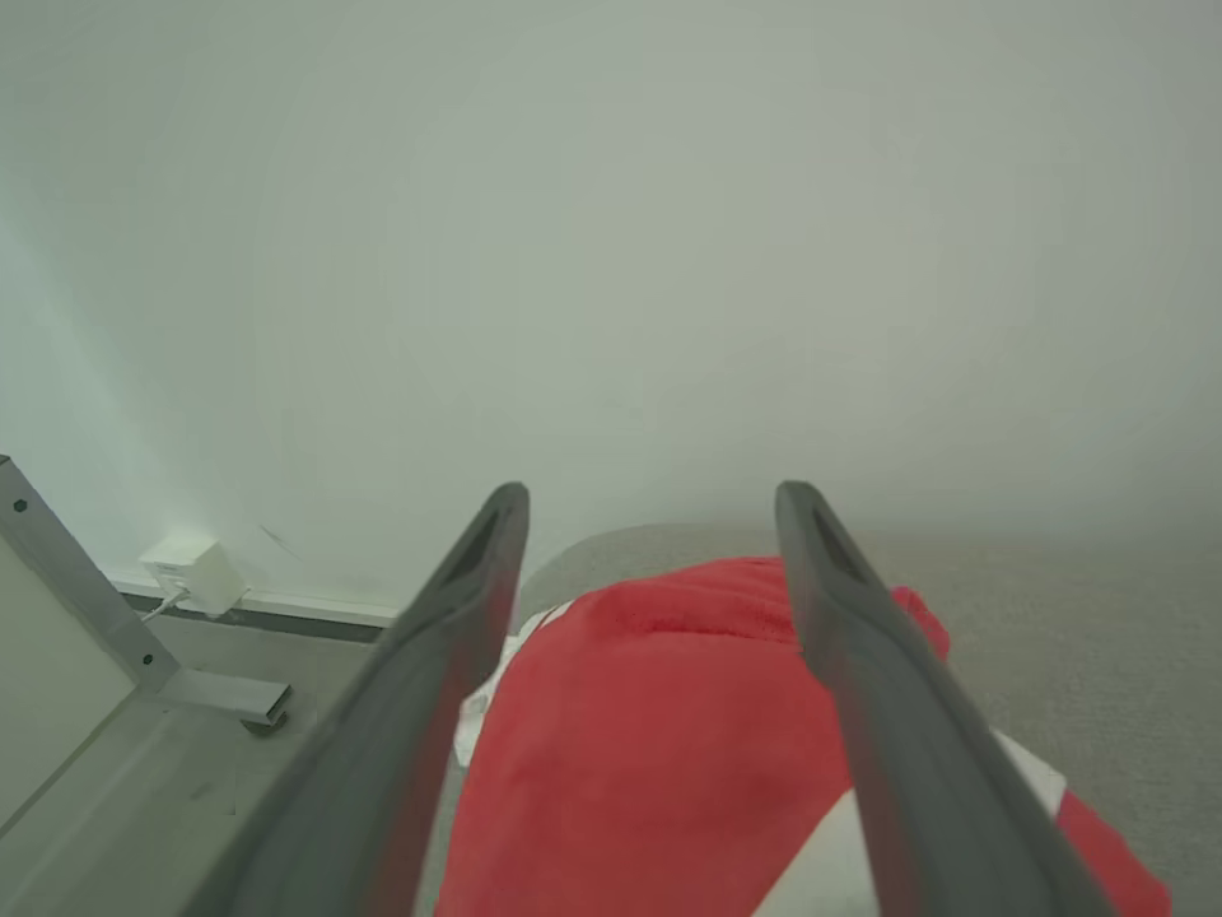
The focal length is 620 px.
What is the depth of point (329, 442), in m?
0.619
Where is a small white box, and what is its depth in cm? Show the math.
Position in the image: (187, 562)
Endpoints: (169, 539), (226, 611)
Apparent size = sqrt((226 - 169)**2 + (611 - 539)**2) = 92 px
True size ~ 11.5 cm
Distance from the camera = focal length * true size / apparent size = 620 * 11.5 / 92 = 77.5 cm
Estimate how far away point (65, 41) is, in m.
0.459
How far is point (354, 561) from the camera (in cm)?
70.9
